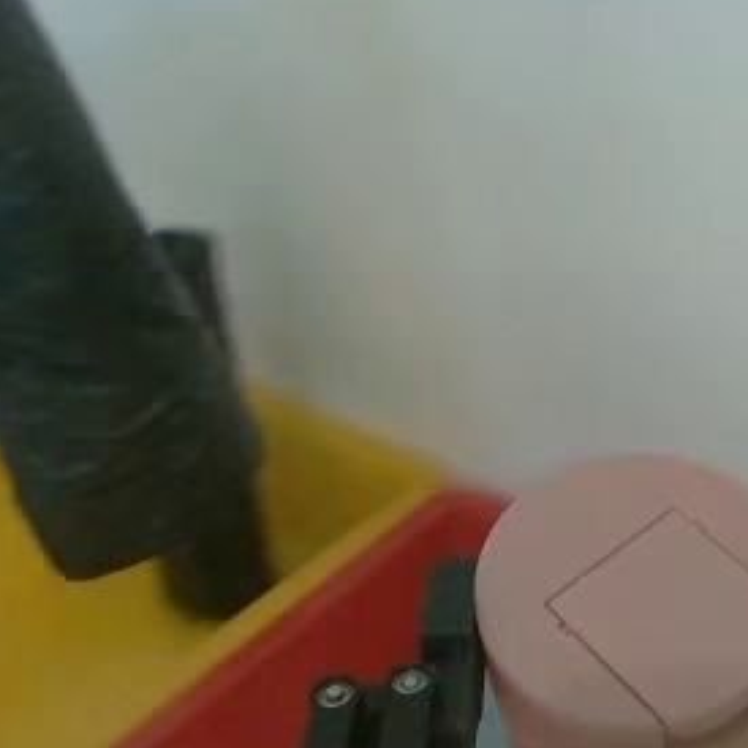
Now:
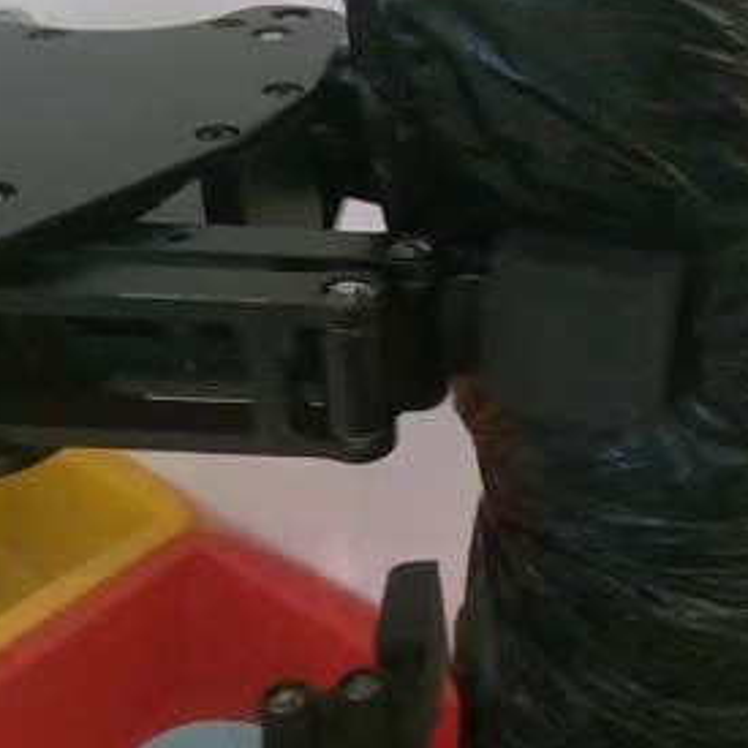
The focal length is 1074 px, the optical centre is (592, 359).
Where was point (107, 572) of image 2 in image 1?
[375, 531]
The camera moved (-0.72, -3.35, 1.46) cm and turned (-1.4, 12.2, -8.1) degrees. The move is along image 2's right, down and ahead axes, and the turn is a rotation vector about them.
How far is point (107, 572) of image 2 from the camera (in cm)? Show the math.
Match in image 1: (375, 531)
Lens distortion: small
Without the rotation = (375, 531) rotated by (1.4, -12.2, 8.1) degrees = (102, 464)
Parallax in y = 464 - 572 = -108 px
Pixels from centre = 464 - 359 = 105 px
Depth = (focal length * move down - pixels from centre * move ahead) / parallax = (1074 * (-3.35) - 105 * 1.46) / (-108) = (-3597.9 - 153.3) / (-108) = -3751.2 / (-108) = 34.7 cm
